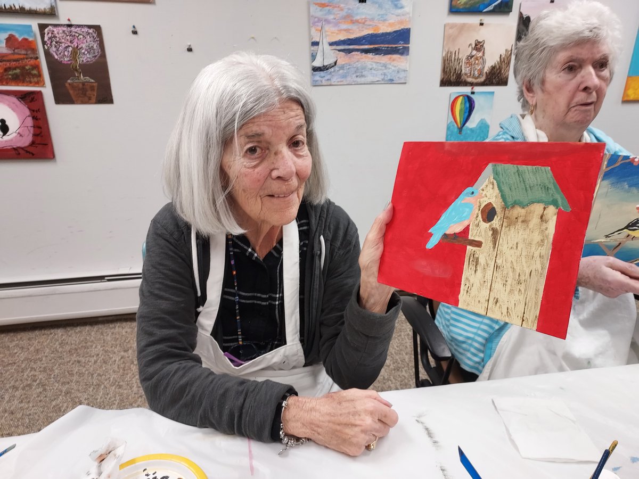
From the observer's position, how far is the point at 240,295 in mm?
981

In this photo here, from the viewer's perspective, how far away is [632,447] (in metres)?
0.66

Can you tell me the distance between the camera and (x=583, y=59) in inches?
45.2

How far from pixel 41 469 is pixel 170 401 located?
215 mm

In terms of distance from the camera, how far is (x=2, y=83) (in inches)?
73.1

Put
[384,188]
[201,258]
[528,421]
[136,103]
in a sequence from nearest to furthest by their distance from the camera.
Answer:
[528,421]
[201,258]
[136,103]
[384,188]

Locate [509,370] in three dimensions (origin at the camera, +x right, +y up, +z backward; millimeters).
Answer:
(556, -384, -1060)

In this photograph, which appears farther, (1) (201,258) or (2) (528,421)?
(1) (201,258)

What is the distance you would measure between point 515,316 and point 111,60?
2197 mm

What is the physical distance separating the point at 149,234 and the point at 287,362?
507 mm

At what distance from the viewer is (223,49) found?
1979 mm

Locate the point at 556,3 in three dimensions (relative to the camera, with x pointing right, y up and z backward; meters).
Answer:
(1.36, 1.35, -2.07)

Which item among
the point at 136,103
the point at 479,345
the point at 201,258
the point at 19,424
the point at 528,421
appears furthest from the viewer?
the point at 136,103

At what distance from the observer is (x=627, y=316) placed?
3.43ft

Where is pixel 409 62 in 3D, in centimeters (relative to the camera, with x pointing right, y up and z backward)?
(53, 105, -213)

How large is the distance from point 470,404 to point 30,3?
2.49m

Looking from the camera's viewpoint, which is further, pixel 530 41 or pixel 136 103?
pixel 136 103

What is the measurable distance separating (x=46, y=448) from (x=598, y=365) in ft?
4.35

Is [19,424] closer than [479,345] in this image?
No

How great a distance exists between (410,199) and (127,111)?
1.88m

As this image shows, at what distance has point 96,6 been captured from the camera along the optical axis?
71.3 inches

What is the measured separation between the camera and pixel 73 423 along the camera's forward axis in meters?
0.67

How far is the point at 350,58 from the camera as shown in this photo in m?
2.05
